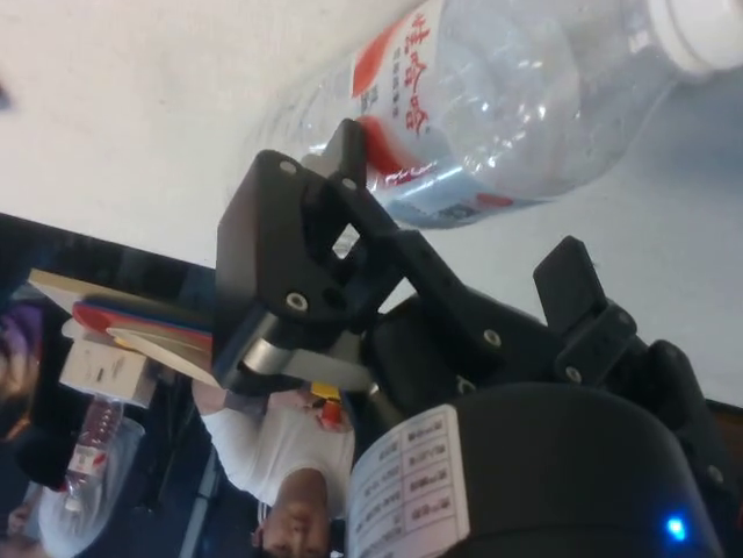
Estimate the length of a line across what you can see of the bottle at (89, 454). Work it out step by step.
True size ~ 6.2 cm
Opposite edges: (75, 450), (106, 460)
Apparent size = sqrt((106 - 75)**2 + (460 - 450)**2) = 33 px
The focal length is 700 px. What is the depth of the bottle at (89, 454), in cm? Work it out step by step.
Distance from the camera = focal length * true size / apparent size = 700 * 6.2 / 33 = 131.5 cm
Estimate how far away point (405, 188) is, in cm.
21.6
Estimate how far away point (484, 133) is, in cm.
18.7
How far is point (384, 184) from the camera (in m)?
0.22
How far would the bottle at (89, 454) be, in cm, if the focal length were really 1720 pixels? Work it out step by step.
Distance from the camera = focal length * true size / apparent size = 1720 * 6.2 / 33 = 323.2 cm
